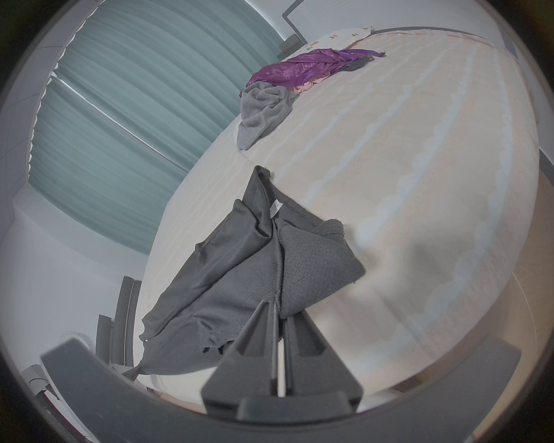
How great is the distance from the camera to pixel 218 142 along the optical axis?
0.85 m

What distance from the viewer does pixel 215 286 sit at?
0.596 feet

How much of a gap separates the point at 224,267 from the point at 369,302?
16.8 cm

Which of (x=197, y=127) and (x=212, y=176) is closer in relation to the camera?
(x=212, y=176)

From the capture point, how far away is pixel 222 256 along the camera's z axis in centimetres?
19.9

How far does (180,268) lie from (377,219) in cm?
40.3

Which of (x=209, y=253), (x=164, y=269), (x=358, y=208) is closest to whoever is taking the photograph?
(x=358, y=208)

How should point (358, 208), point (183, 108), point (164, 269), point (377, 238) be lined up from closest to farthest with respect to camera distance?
point (377, 238) → point (358, 208) → point (164, 269) → point (183, 108)

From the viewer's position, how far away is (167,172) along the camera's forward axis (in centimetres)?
135.9

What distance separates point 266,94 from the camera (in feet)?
1.00

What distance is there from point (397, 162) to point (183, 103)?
5.469 ft

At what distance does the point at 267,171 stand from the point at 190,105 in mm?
1490

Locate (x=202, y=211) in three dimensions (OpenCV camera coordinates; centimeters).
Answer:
(-20.5, -2.7, 38.5)

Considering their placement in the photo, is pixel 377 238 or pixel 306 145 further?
pixel 306 145

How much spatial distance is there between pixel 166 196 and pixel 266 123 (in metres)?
1.77

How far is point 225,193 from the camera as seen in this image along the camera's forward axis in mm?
334

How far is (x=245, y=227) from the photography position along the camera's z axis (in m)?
0.20

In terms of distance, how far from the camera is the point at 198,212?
0.41 metres

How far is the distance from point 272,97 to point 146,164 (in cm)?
168.4

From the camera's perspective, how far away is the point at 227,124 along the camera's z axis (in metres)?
1.25

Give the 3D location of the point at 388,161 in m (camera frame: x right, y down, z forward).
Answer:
(0.112, -0.060, 0.122)

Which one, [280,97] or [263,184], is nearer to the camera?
[263,184]

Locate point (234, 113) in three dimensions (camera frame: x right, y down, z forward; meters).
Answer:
(-0.406, -1.034, 1.210)
